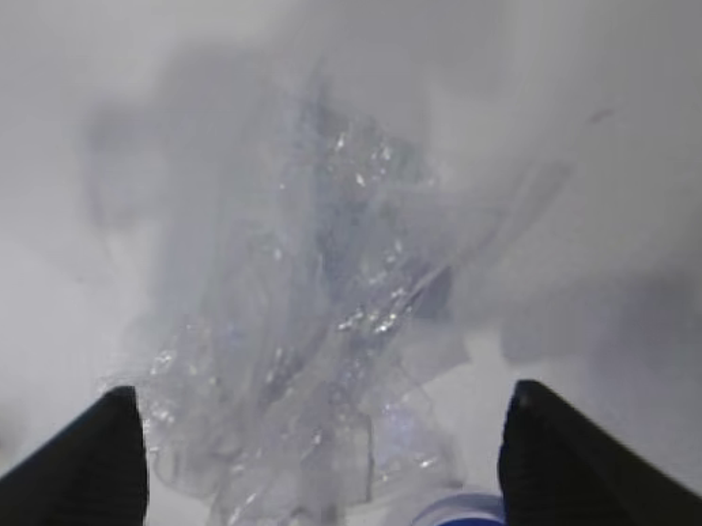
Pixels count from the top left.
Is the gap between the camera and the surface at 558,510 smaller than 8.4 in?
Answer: yes
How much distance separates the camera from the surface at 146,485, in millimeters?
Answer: The surface at 146,485 has a depth from the camera of 118 mm.
